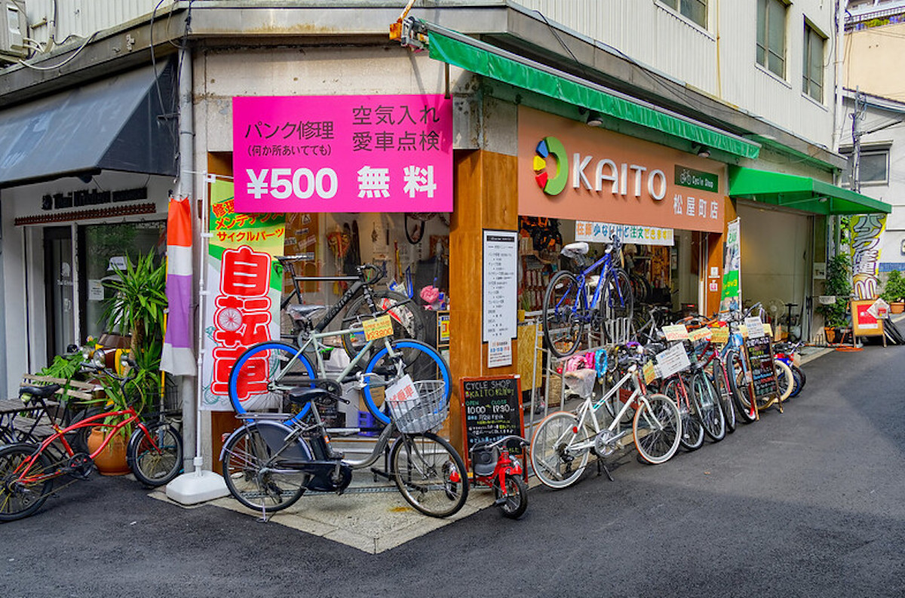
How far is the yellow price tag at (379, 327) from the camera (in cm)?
637.5
